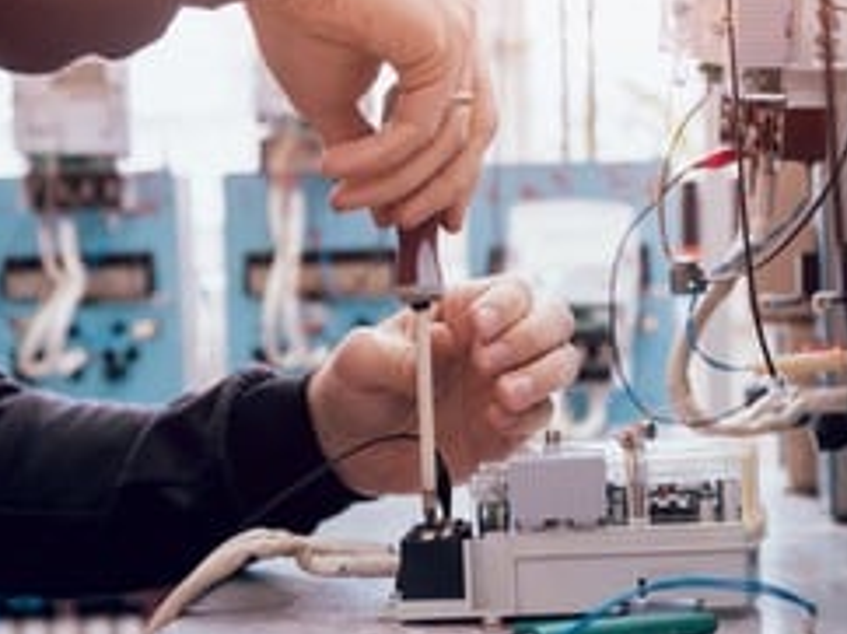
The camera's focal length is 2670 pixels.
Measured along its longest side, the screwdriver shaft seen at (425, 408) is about 0.3 feet.
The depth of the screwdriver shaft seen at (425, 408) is 4.0 feet.
